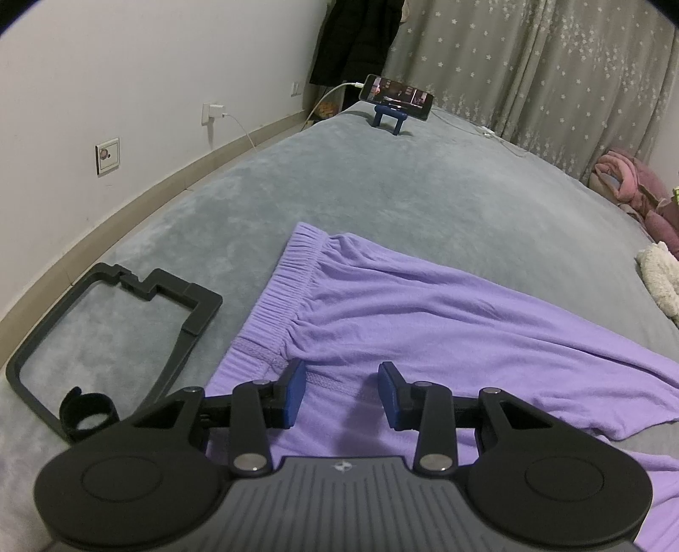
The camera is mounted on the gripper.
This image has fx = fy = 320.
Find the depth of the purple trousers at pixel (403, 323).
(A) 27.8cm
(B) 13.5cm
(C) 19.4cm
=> (C) 19.4cm
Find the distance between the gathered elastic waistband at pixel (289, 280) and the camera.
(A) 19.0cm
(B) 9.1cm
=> (A) 19.0cm
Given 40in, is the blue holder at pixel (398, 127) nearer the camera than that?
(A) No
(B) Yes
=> (B) Yes
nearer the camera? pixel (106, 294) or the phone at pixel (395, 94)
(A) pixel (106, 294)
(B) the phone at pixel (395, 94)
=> (A) pixel (106, 294)
